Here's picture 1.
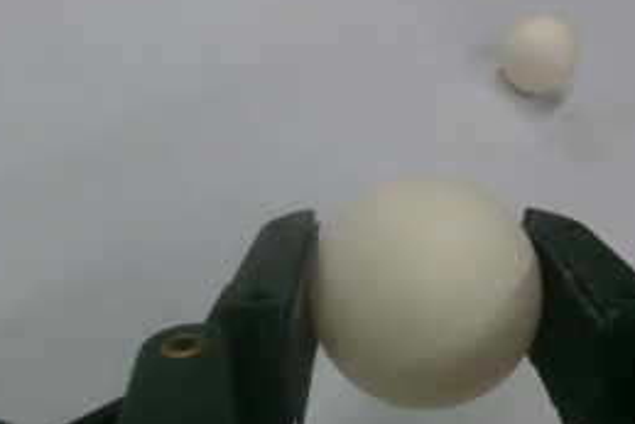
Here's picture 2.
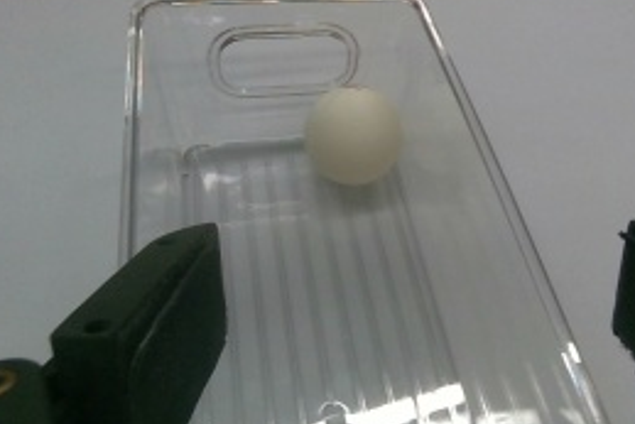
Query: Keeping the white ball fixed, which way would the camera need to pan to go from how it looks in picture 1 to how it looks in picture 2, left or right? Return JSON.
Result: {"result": "right"}
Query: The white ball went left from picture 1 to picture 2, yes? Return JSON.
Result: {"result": "yes"}
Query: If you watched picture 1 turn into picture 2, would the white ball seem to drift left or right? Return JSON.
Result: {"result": "left"}
